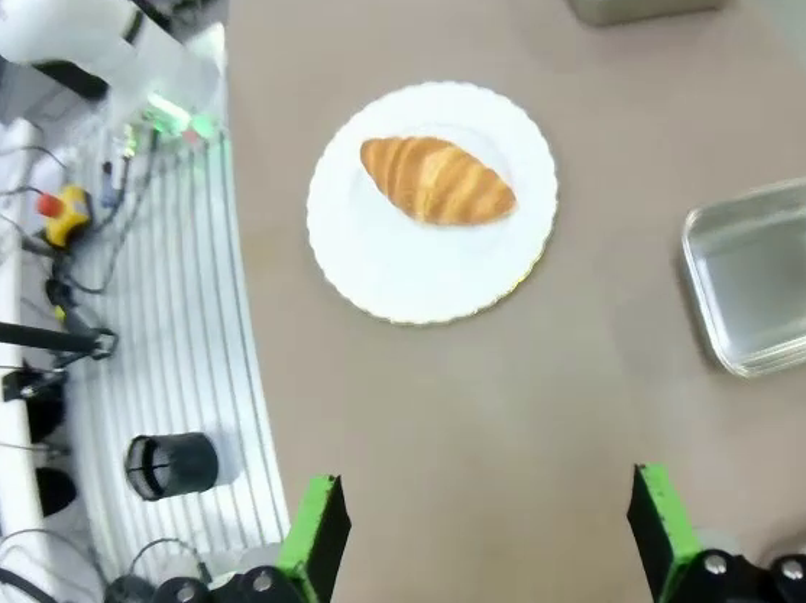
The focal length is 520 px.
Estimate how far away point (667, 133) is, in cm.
41.1
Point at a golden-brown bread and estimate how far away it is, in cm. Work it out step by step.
Position in the image: (433, 180)
Endpoints: (437, 139), (437, 223)
Span in pixels = 223 - 139 = 84 px
Physical span: about 7.0 cm
Depth = focal length * physical span / span in pixels = 520 * 7.0 / 84 = 43.3 cm
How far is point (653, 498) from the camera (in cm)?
11.6
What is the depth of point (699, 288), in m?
0.35
